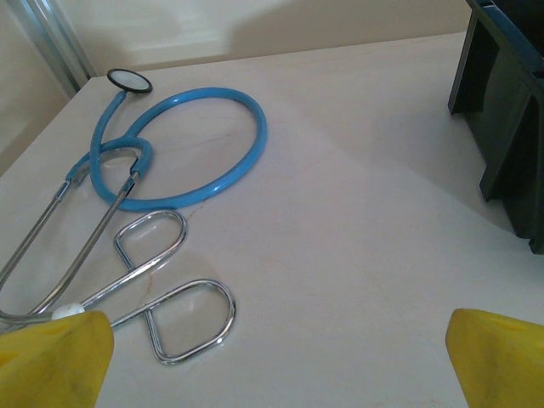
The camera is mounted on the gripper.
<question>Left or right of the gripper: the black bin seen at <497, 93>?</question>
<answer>Right.</answer>
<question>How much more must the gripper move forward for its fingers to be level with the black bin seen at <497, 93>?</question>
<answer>14.1 centimeters.</answer>
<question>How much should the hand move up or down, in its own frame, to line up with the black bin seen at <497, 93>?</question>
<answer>4.6 centimeters up.</answer>
